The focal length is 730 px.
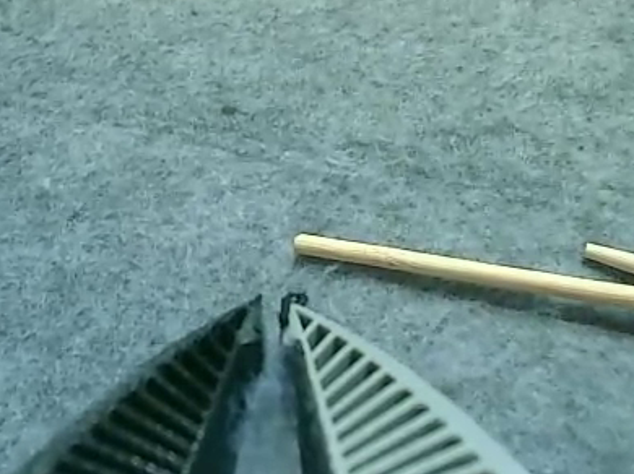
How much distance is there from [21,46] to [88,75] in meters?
0.03

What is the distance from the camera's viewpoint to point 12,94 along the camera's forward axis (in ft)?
0.81

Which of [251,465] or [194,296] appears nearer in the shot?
[251,465]

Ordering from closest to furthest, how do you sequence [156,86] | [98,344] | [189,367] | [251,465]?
[189,367] → [251,465] → [98,344] → [156,86]

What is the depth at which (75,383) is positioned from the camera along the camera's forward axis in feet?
0.64

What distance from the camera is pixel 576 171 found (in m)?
0.20

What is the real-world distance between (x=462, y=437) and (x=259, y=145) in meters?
0.14

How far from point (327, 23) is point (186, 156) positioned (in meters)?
0.07

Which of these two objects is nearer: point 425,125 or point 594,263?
point 594,263

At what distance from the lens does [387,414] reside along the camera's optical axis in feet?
0.34

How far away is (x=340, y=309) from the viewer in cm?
19.3

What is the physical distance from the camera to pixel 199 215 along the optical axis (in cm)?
21.4

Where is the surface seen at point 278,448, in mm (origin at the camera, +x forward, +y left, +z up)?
(178, 9, -51)

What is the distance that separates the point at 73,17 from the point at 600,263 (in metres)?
0.20

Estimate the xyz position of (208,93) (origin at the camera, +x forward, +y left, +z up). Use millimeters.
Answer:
(235, 35, 47)

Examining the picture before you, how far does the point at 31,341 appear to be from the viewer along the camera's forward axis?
0.662 ft

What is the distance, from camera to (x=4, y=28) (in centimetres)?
26.4

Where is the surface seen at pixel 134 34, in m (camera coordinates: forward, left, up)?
(0.253, 0.064, 0.071)

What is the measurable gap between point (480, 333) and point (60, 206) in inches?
5.06

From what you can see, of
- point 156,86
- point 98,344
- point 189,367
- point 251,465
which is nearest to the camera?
point 189,367

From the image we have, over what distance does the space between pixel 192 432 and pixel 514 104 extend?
0.15 meters

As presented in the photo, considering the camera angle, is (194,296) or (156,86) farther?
(156,86)

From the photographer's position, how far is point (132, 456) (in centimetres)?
9.3
